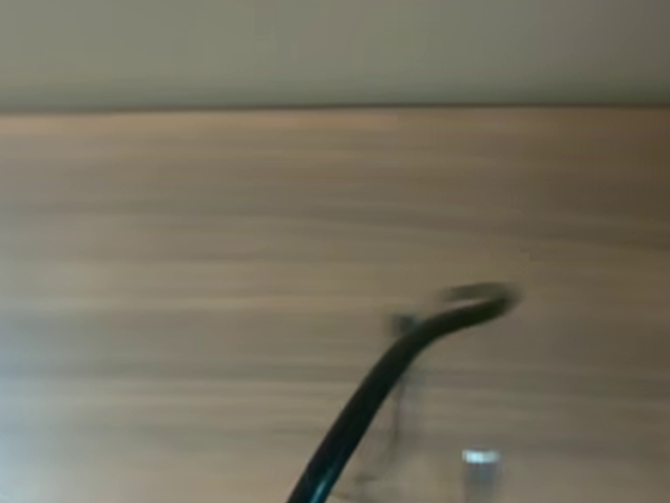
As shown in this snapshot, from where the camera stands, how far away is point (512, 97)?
0.643m

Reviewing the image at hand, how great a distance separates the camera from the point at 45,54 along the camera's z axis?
21.95 inches

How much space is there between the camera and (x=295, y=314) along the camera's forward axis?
542 mm

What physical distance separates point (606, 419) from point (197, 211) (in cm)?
33.8

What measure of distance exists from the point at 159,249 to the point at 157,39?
0.159 meters

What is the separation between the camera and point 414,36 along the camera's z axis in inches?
22.40

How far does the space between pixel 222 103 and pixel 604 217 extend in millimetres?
322

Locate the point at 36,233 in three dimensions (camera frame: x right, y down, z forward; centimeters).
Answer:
(-23.7, -1.5, 55.3)

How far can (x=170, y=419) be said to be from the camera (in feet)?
1.637

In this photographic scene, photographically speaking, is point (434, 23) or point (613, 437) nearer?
point (613, 437)

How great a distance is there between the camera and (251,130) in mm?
609

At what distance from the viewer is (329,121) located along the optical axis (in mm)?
619

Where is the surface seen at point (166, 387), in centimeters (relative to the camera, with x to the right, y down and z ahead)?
(-12.2, 9.8, 50.8)

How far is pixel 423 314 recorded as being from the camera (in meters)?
0.551

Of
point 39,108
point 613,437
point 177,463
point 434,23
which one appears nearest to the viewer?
point 177,463

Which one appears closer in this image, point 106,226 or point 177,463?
point 177,463

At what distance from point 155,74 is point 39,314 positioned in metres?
0.214

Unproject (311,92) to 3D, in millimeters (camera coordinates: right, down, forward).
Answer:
(-22, -132, 620)

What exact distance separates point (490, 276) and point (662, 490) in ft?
0.616

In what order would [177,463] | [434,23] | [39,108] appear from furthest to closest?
[39,108], [434,23], [177,463]

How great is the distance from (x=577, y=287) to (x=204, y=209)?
0.292 m

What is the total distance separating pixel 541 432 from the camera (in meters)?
0.520

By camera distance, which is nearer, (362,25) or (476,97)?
(362,25)
